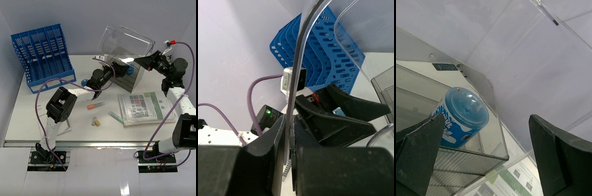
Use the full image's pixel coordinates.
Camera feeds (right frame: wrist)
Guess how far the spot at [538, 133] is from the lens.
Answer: 0.121 m
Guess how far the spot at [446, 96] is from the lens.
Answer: 0.191 m
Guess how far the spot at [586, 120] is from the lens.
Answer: 0.511 m
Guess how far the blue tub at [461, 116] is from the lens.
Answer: 0.184 m
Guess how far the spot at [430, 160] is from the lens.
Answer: 0.117 m
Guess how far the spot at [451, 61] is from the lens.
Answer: 0.615 m
